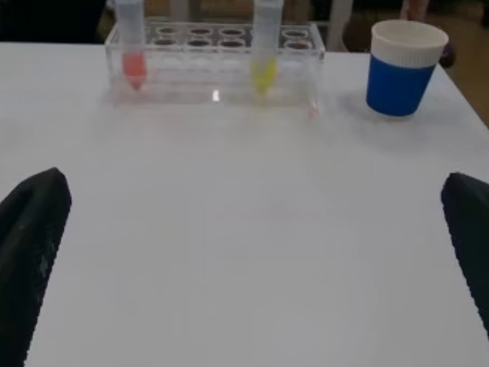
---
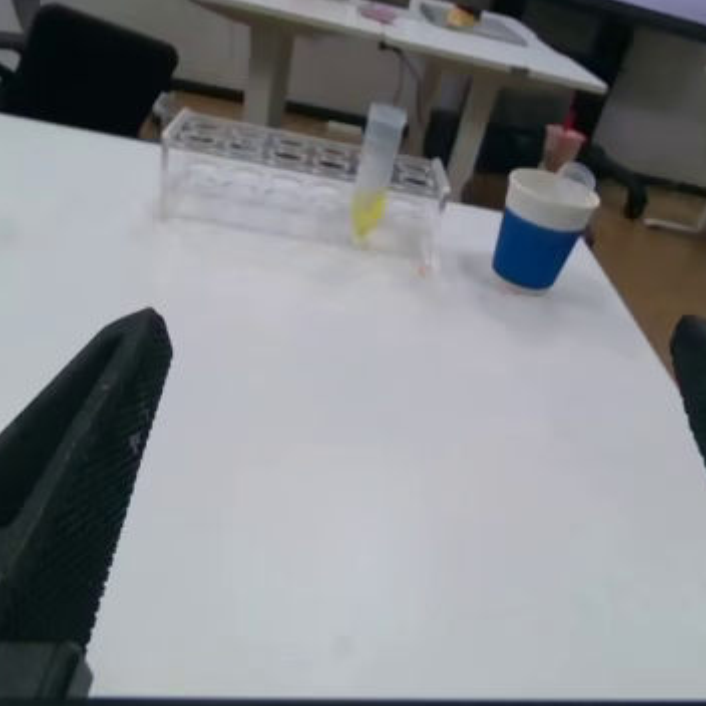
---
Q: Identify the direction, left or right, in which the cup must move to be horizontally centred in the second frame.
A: left
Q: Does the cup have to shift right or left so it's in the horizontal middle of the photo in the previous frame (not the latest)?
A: left
